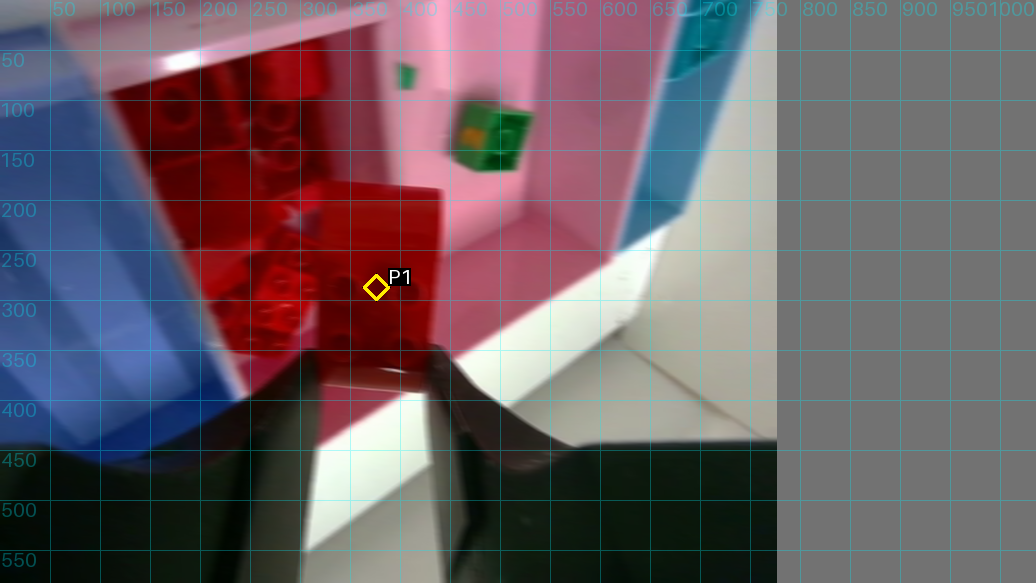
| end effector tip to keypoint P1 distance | 0.030 m |
